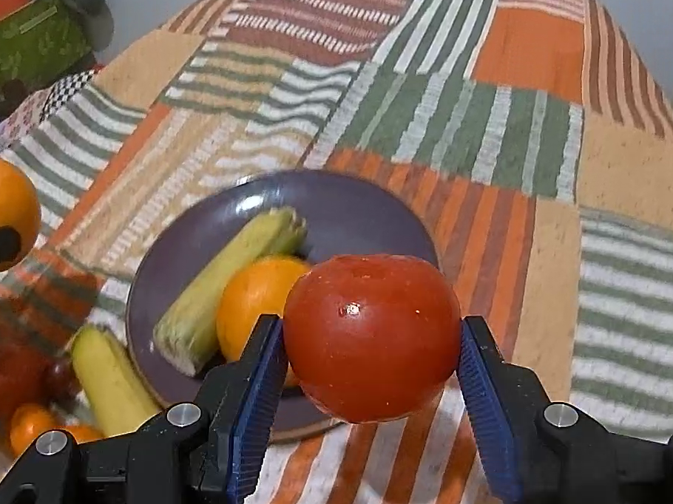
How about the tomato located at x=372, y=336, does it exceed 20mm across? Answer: yes
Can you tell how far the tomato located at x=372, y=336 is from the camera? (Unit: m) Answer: The estimated depth of the tomato located at x=372, y=336 from the camera is 0.096m.
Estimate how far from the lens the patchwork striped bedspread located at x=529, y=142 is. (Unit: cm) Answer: The patchwork striped bedspread located at x=529, y=142 appears at a camera distance of 36.4cm.
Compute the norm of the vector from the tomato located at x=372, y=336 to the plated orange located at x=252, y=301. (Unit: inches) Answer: The tomato located at x=372, y=336 and the plated orange located at x=252, y=301 are 4.9in apart.
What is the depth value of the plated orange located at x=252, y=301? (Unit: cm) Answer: The camera is separated from the plated orange located at x=252, y=301 by 20.7cm.
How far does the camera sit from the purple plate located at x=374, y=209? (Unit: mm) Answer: The purple plate located at x=374, y=209 has a depth from the camera of 297mm.
